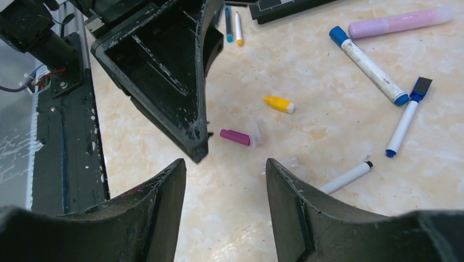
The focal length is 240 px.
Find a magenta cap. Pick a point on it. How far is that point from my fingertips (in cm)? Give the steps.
Where the fingertips would meet: at (225, 165), depth ~ 14.9 cm
Magenta cap: at (231, 135), depth ~ 30.2 cm
Ahead = object depth - fingertip depth = 30.2 - 14.9 = 15.3 cm
Right of the fingertips ~ 0.3 cm
Down from the fingertips ~ -1.7 cm
Straight-line distance = sqrt(ahead**2 + right**2 + down**2) = sqrt(15.3**2 + 0.3**2 + (-1.7)**2) = 15.4 cm
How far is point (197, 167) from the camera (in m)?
0.304
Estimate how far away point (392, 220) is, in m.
0.040
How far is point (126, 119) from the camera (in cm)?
38.3
